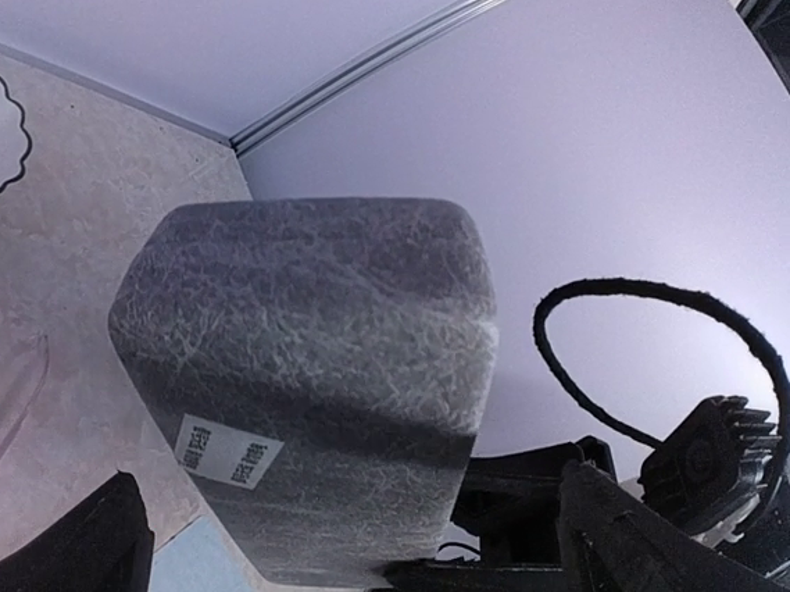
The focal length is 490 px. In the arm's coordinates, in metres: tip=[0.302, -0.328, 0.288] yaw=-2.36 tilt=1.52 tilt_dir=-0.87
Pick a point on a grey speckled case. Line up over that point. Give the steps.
Grey speckled case: pixel (320, 327)
Going straight down, the gripper lands at: (353, 502)
Error right in the picture ≈ -0.041 m
Error up in the picture ≈ 0.003 m
Picture right, in the arm's axes = (cos(yaw), sin(yaw)) = (cos(-2.36), sin(-2.36)) = (-0.710, -0.704)
Picture up, in the arm's axes = (-sin(yaw), cos(yaw)) = (0.704, -0.710)
Move = error right · picture right + error up · picture up = -0.041 · (-0.710, -0.704) + 0.003 · (0.704, -0.710) = (0.031, 0.027) m
Target = tip + move = (0.302, -0.328) + (0.031, 0.027) = (0.333, -0.301) m
Distance to move = √(0.031² + 0.027²) = 0.041 m
Lined up already (within 0.02 m)? 0.041 ≥ 0.02, so no
